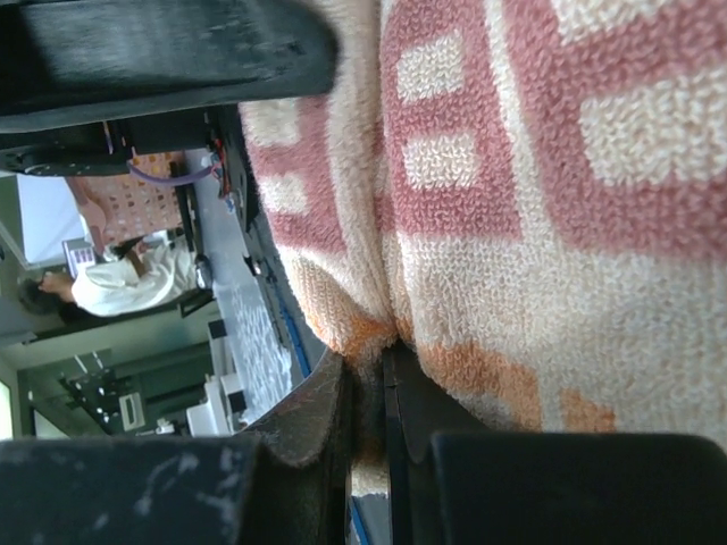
Checking: how far is the spot at pixel (328,368) from my camera right now?
A) 10.1 inches
B) 6.6 inches
C) 2.9 inches
D) 4.4 inches
D

Checking: how far is the spot at pixel (637,276) from my camera right now?
A) 1.7 inches
B) 2.5 inches
B

Checking: how far is the spot at pixel (326,371) from my camera right now?
A) 1.4 inches
B) 7.4 inches
C) 2.5 inches
D) 4.3 inches
D

Checking: how far is the spot at pixel (528,312) from my camera right now?
A) 7.1 inches
B) 3.2 inches
C) 4.8 inches
B

